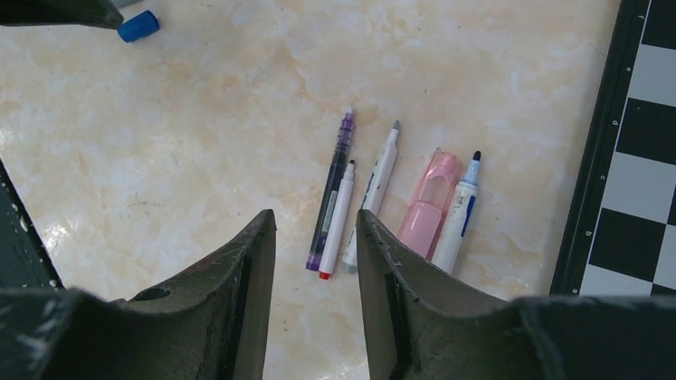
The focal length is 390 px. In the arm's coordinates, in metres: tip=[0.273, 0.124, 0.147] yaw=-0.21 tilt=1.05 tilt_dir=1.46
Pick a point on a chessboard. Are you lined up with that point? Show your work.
Chessboard: at (637, 235)
Where the gripper would land if lowered vertically: (349, 225)
Offset right in the picture: about 0.175 m
Offset up in the picture: about -0.006 m
Picture right, in the arm's axes = (cos(yaw), sin(yaw)) = (cos(-0.21), sin(-0.21)) = (0.978, -0.208)
Picture up, in the arm's axes = (-sin(yaw), cos(yaw)) = (0.208, 0.978)
Move = offset right * picture right + offset up * picture up = 0.175 * (0.978, -0.208) + (-0.006) * (0.208, 0.978) = (0.170, -0.042) m
Goal = tip + move = (0.273, 0.124) + (0.170, -0.042) = (0.443, 0.082) m
Distance to move = sqrt(0.170^2 + (-0.042)^2) = 0.175 m
Lined up (within 0.02 m)? 0.175 >= 0.02, so no
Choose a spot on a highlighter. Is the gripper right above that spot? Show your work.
Highlighter: at (426, 213)
Where the gripper would land if lowered vertically: (349, 225)
Offset right in the picture: about 0.053 m
Offset up in the picture: about 0.009 m
Picture right, in the arm's axes = (cos(yaw), sin(yaw)) = (cos(-0.21), sin(-0.21)) = (0.978, -0.208)
Picture up, in the arm's axes = (-sin(yaw), cos(yaw)) = (0.208, 0.978)
Move = offset right * picture right + offset up * picture up = 0.053 * (0.978, -0.208) + 0.009 * (0.208, 0.978) = (0.054, -0.002) m
Goal = tip + move = (0.273, 0.124) + (0.054, -0.002) = (0.327, 0.122) m
Distance to move = sqrt(0.054^2 + (-0.002)^2) = 0.054 m
Lined up (within 0.02 m)? 0.054 >= 0.02, so no
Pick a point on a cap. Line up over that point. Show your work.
Cap: at (141, 26)
Where the gripper would land if lowered vertically: (349, 225)
Offset right in the picture: about -0.173 m
Offset up in the picture: about 0.163 m
Picture right, in the arm's axes = (cos(yaw), sin(yaw)) = (cos(-0.21), sin(-0.21)) = (0.978, -0.208)
Picture up, in the arm's axes = (-sin(yaw), cos(yaw)) = (0.208, 0.978)
Move = offset right * picture right + offset up * picture up = -0.173 * (0.978, -0.208) + 0.163 * (0.208, 0.978) = (-0.135, 0.195) m
Goal = tip + move = (0.273, 0.124) + (-0.135, 0.195) = (0.138, 0.319) m
Distance to move = sqrt((-0.135)^2 + 0.195^2) = 0.237 m
Lined up before moving (within 0.02 m)? 0.237 >= 0.02, so no
